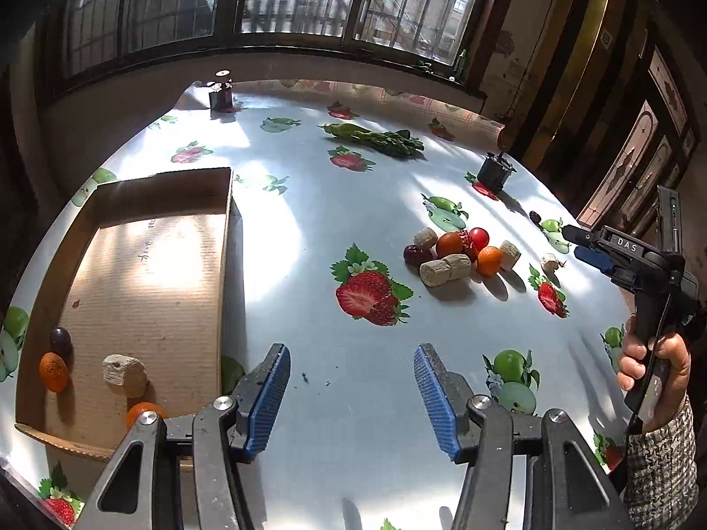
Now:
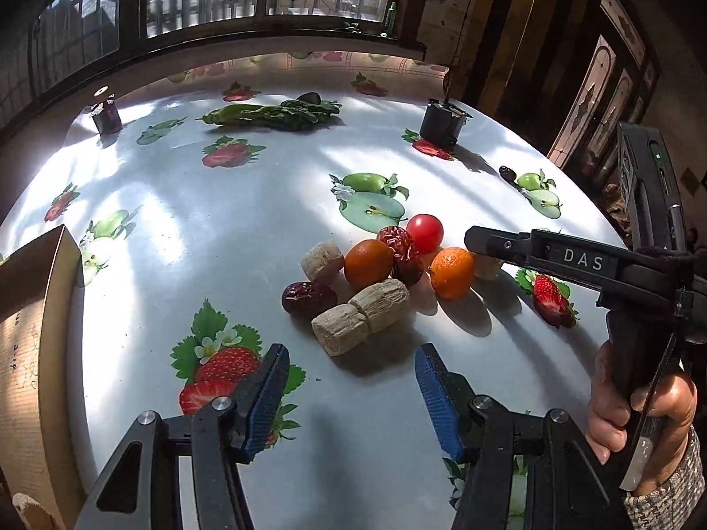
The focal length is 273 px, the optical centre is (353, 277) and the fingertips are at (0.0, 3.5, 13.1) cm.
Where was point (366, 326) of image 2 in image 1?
[449, 273]
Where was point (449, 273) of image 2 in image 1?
[488, 259]
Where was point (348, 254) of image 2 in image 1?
[441, 237]
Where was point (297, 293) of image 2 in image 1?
[415, 249]
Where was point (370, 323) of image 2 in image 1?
[451, 271]
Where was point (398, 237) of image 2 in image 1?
[466, 236]
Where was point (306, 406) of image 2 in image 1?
[413, 308]
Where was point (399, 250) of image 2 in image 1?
[466, 242]
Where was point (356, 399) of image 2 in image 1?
[439, 311]
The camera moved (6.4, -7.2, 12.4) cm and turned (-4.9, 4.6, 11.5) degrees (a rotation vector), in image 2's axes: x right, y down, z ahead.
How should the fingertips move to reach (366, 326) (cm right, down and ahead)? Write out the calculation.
In image 1: (449, 273)
Lens distortion: small
Without the rotation = (449, 273) rotated by (4.9, -4.6, -11.5) degrees = (421, 233)
Parallax in y = 233 − 326 = -93 px
Pixels from centre = 233 − 277 = -44 px
Depth = (focal length × move down − pixels from centre × move ahead) ÷ parallax = (273 × (-7.2) − (-44) × 12.4) ÷ (-93) = (-1965.6 − (-545.6)) ÷ (-93) = -1420 ÷ (-93) = 15.3 cm
Right of the camera = (x − centre x) × depth ÷ focal length = (366 − 353) × 15.3 ÷ 273 = 0.7 cm
Down from the camera = (y − centre y) × depth ÷ focal length = (326 − 277) × 15.3 ÷ 273 = 2.7 cm
Offset = (right, down, depth) − fingertips = (0.7, 2.7, 15.3) − (0.0, 3.5, 13.1) = (0.7, -0.8, 2.2) cm
Between the fingers? no
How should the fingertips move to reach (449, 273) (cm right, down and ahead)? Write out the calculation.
In image 1: (488, 259)
Lens distortion: too large to triangulate
Depth ≈ 16.7 cm
Right of the camera ≈ 6.2 cm
Down from the camera ≈ -0.3 cm
Offset = (right, down, depth) − fingertips = (6.2, -0.3, 16.7) − (0.0, 3.5, 13.1) = (6.2, -3.8, 3.6) cm
Between the fingers? no
